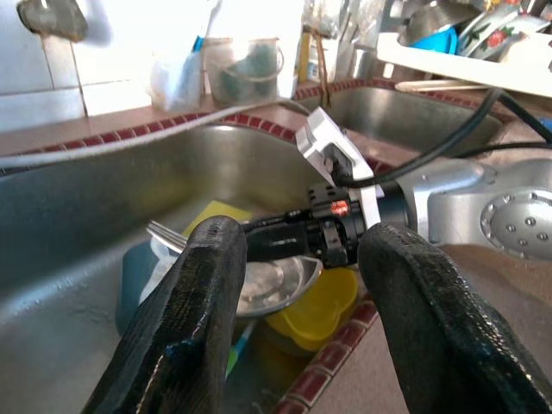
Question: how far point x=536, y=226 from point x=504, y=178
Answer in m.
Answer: Just about 0.037 m.

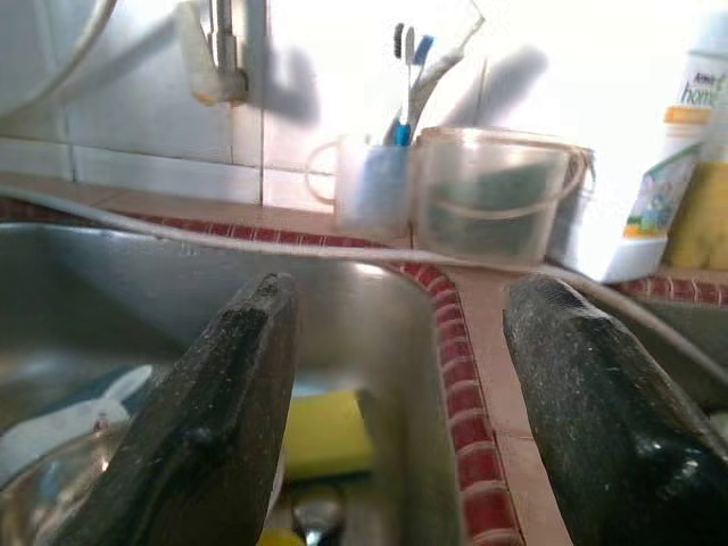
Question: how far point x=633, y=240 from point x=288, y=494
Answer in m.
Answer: Just about 0.306 m.

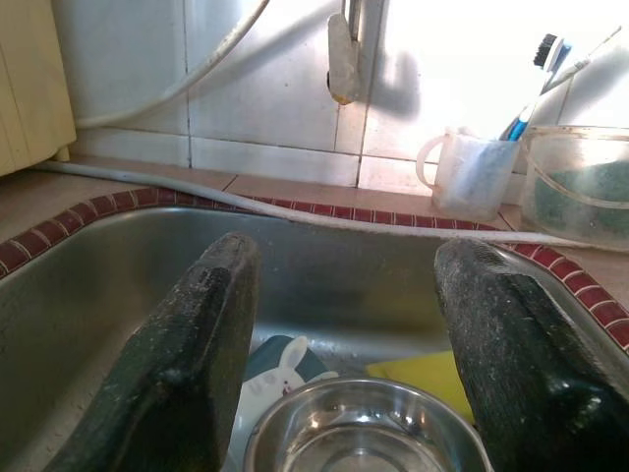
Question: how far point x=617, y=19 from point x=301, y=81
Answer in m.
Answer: Just about 0.291 m.

